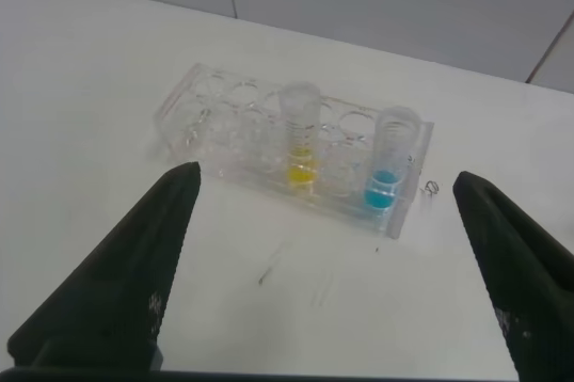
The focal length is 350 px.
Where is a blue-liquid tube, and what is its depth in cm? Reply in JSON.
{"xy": [398, 122], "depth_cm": 24.0}
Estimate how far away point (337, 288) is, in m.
0.298
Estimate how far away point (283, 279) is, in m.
0.304
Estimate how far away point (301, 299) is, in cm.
29.4
